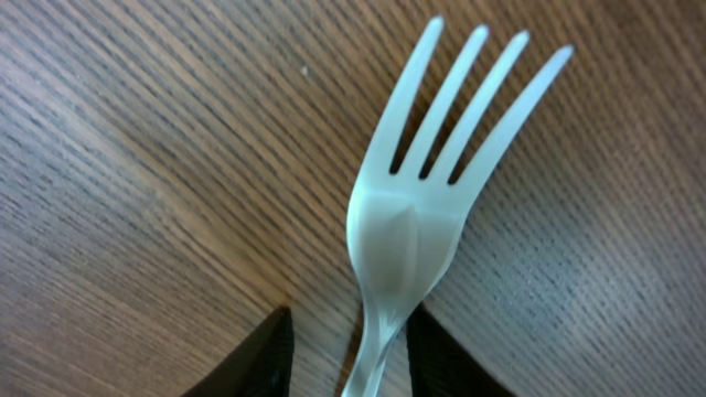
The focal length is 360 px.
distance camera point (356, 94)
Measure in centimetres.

7.3 cm or so.

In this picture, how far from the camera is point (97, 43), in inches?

The camera is 2.7 in from point (97, 43).

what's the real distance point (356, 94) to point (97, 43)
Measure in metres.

About 0.051 m apart.

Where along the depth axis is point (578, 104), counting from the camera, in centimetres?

It's 7.4 cm away.

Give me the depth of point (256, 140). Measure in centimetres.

7.6 cm from the camera.

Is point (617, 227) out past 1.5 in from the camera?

yes

